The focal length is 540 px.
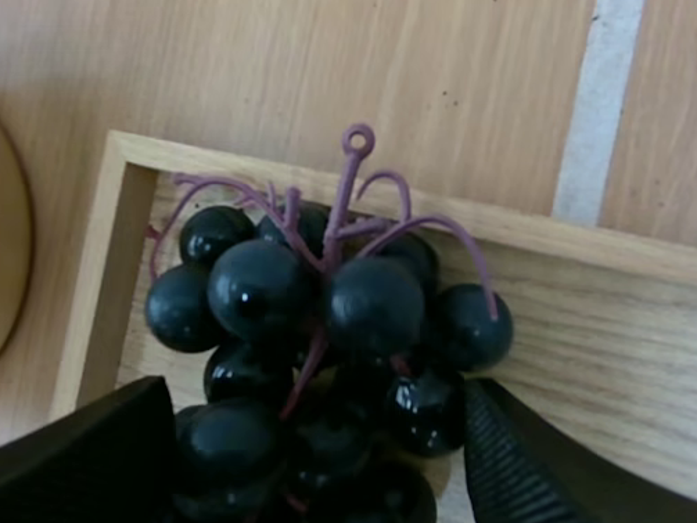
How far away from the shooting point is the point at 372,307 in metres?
0.099

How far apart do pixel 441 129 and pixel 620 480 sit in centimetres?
10.6

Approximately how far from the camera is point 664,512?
0.198ft

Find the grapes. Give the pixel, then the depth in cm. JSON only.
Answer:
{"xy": [326, 320], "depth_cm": 10.4}

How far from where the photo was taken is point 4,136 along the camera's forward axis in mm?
196

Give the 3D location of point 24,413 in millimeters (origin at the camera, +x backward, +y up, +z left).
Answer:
(-198, -54, 116)

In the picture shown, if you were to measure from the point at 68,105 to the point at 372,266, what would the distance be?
14.7 centimetres

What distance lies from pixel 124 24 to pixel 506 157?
13.7 cm

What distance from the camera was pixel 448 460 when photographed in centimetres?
14.2

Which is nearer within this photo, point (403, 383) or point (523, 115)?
point (403, 383)

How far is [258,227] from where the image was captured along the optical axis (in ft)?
0.412

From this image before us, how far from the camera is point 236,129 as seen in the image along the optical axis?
17.2 centimetres

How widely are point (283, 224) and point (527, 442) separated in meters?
0.065

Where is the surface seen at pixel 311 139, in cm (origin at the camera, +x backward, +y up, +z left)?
(-16.4, 3.7, 1.1)

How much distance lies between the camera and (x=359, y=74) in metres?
0.159

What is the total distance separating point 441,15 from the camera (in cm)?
15.1

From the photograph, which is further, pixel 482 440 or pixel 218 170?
pixel 218 170

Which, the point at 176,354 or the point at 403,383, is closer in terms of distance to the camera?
the point at 403,383
